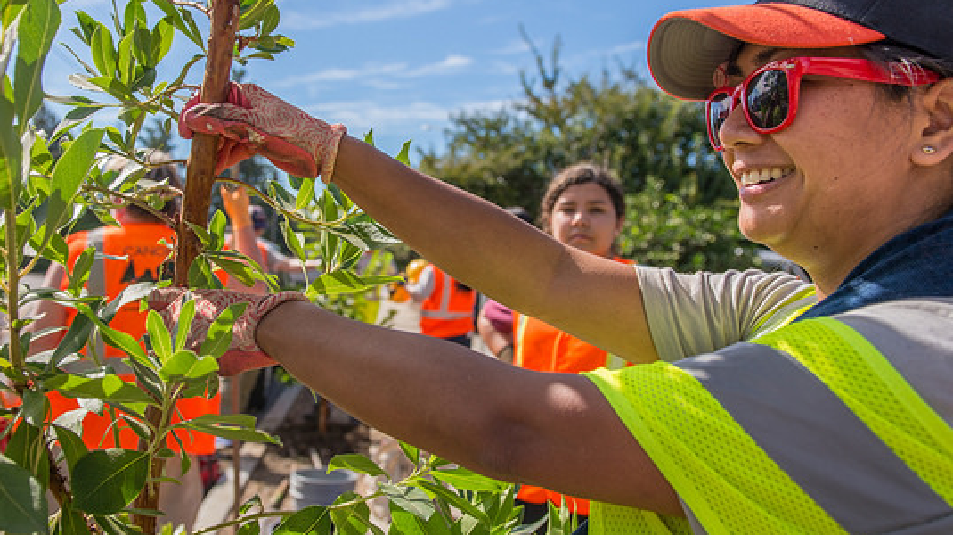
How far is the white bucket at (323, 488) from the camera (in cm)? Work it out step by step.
Endpoints: (288, 490), (356, 482)
True size ≈ 33.8 cm
Size in the image = √((356 - 288)² + (490 - 482)²) = 68 px
Focal length ≈ 770 px
Distance = focal length × true size / size in the image = 770 × 33.8 / 68 = 382.7 cm
